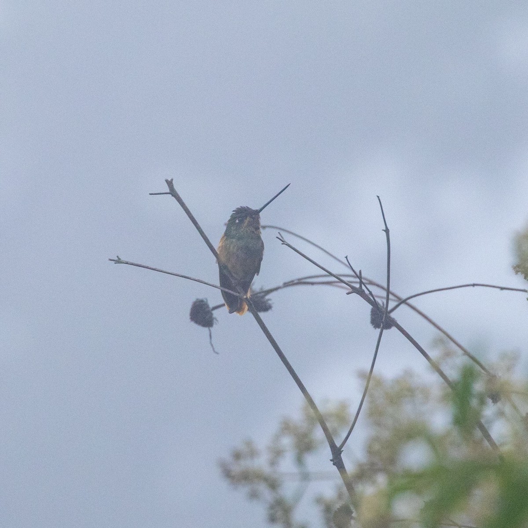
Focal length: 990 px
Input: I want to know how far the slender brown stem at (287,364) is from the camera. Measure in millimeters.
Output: Approx. 669 mm.
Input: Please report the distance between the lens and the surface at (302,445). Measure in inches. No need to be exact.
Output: Approx. 24 in.
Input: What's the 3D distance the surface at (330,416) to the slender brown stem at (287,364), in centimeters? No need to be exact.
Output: Approx. 5 cm.
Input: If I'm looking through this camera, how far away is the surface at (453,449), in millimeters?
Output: Approx. 409 mm.
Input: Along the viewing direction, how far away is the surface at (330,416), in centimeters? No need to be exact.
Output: Approx. 63 cm.
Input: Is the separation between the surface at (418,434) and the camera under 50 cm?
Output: Yes.
